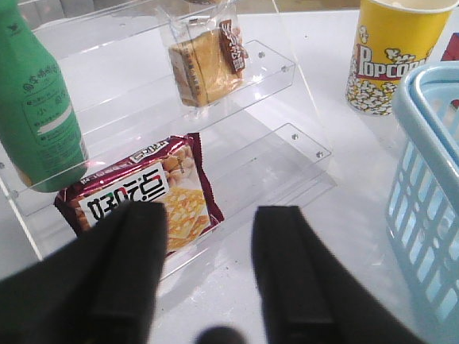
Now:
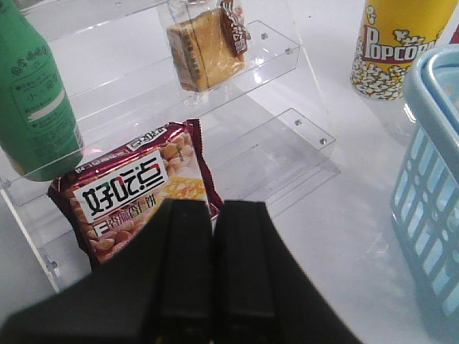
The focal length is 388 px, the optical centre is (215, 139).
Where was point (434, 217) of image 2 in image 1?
[426, 226]
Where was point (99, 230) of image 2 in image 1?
hidden
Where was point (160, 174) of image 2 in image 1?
[162, 185]
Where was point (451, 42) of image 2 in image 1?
[442, 60]
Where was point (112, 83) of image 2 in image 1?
[115, 99]
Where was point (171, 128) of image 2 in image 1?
[172, 141]
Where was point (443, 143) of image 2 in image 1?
[429, 154]
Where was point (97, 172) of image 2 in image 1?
[101, 182]
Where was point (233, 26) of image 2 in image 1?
[231, 45]
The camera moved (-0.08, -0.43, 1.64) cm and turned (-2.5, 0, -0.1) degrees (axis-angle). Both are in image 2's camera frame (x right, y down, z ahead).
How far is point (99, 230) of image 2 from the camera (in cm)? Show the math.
Same point in image 1: hidden, so can't triangulate
Estimated depth ≈ 33.9 cm
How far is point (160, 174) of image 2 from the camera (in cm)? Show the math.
Same point in image 1: (162, 185)
Lens distortion: small
With the camera's turn undone = (162, 185) rotated by (2.5, 0, 0.1) degrees = (162, 168)
Disparity in y = 168 - 174 = -6 px, too small to triangulate
Estimated depth ≈ 35.5 cm
